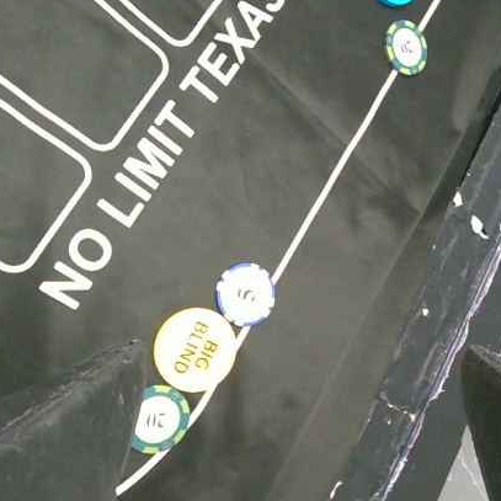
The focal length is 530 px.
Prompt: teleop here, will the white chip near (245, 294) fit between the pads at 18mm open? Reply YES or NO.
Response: NO

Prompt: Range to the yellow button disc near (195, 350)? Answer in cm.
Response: 32.1cm

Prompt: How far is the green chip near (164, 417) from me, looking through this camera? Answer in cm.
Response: 31.3cm

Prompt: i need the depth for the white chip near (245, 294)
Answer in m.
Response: 0.338m

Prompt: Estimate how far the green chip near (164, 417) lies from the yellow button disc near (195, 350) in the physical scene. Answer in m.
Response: 0.043m

